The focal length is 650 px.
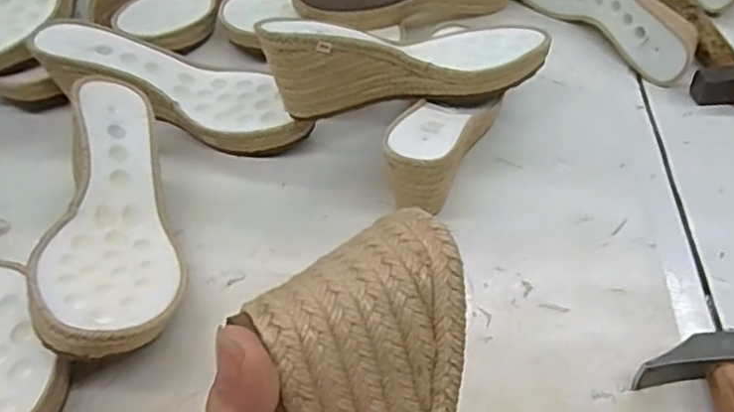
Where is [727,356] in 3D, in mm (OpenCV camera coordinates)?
(204, 85, 353)

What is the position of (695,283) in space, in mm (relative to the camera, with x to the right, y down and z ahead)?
(219, 51, 418)

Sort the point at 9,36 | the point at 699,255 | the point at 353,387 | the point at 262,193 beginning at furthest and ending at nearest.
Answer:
the point at 9,36, the point at 262,193, the point at 699,255, the point at 353,387

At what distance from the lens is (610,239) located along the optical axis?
449 mm

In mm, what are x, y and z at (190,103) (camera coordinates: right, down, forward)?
(-140, -81, 530)

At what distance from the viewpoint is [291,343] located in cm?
18.2

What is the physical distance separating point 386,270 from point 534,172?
13.22 inches

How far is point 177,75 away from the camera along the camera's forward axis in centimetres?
54.0

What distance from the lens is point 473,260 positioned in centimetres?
43.0

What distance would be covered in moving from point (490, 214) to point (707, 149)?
20.4 cm

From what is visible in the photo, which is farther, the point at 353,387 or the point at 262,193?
the point at 262,193

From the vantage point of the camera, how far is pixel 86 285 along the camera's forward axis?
1.212 ft

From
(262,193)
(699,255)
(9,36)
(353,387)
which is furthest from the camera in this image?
(9,36)

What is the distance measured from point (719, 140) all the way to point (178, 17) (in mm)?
496

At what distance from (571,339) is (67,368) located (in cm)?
29.1

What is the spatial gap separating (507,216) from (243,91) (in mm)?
238

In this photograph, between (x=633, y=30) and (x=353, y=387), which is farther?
(x=633, y=30)

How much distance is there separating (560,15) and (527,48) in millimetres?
198

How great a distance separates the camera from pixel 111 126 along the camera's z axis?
0.453 meters

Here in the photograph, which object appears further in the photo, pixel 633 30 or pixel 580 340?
pixel 633 30

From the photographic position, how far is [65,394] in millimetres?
359

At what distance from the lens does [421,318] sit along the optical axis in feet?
0.630

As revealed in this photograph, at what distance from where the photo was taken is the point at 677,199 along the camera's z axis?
1.565ft
